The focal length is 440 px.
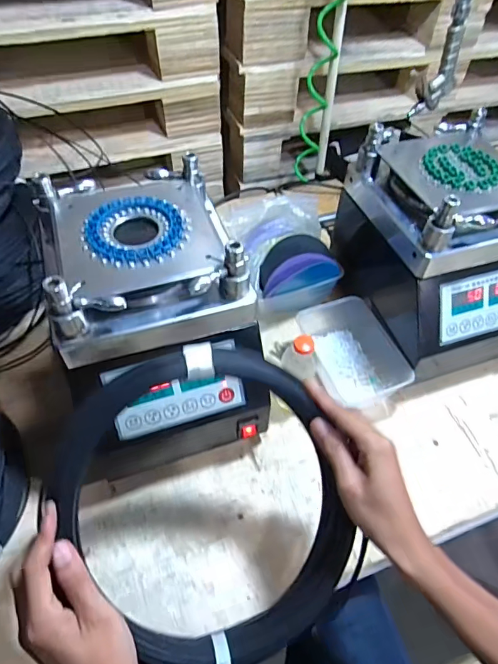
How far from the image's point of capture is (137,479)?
60.6 cm

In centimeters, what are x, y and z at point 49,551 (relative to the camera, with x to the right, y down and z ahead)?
(-15.8, 17.4, 35.7)

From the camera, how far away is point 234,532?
56.3cm

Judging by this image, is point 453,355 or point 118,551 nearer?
point 118,551

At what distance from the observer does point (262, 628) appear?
428 millimetres

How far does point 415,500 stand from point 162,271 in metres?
0.465

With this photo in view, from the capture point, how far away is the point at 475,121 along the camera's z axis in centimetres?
67.0

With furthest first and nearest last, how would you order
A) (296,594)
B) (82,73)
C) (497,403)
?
(82,73), (497,403), (296,594)

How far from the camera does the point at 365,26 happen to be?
3.532ft

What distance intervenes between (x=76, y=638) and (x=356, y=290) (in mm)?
607

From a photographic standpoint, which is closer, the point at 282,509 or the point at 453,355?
the point at 282,509

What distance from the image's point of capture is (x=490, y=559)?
1243 mm

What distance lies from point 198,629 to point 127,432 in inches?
9.18

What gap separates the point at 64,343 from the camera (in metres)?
0.450

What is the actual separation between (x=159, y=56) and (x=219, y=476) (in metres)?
0.784

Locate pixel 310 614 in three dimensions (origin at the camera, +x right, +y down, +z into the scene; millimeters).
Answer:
(60, 272, 428)

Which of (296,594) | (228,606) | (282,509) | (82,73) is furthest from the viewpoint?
(82,73)

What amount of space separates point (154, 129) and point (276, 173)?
30.8 cm

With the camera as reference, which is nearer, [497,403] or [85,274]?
[85,274]

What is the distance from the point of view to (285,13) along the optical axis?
0.864 m

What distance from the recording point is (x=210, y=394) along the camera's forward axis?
53.4cm

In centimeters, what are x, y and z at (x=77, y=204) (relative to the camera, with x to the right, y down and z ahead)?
(-20.4, -15.2, 53.2)

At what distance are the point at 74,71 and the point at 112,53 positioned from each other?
0.110m
